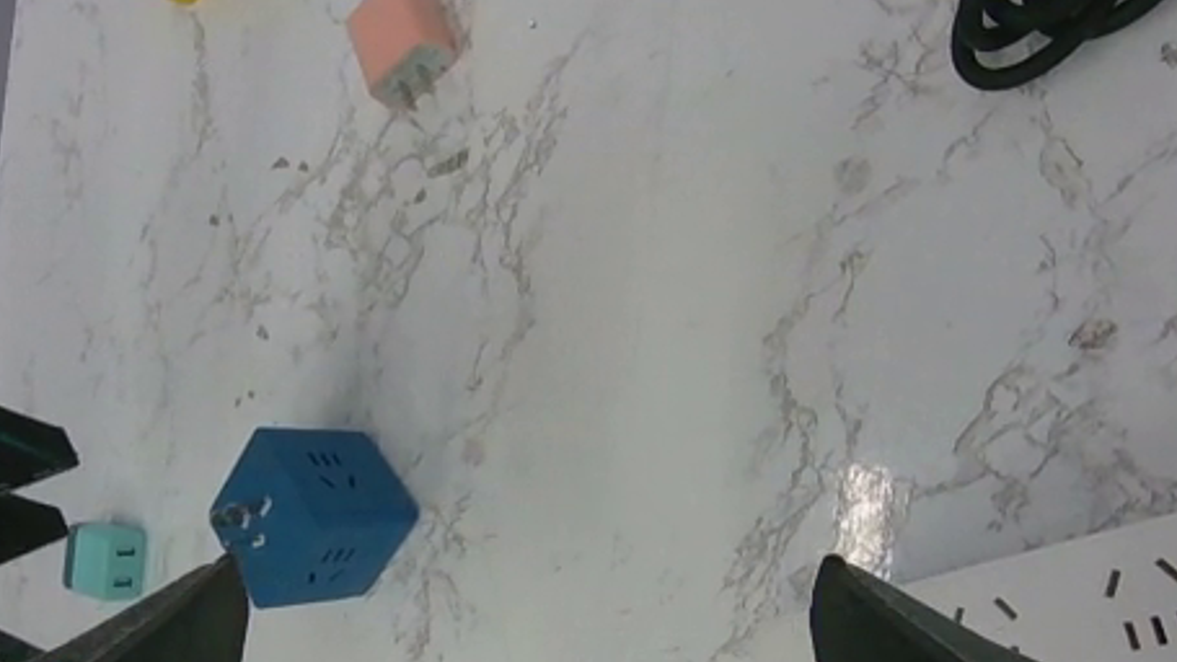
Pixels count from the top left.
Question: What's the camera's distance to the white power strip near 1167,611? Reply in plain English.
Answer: It's about 0.255 metres away.

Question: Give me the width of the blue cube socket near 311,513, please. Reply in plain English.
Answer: Close to 0.093 metres.

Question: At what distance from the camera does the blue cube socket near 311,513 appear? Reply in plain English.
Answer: About 0.423 metres from the camera.

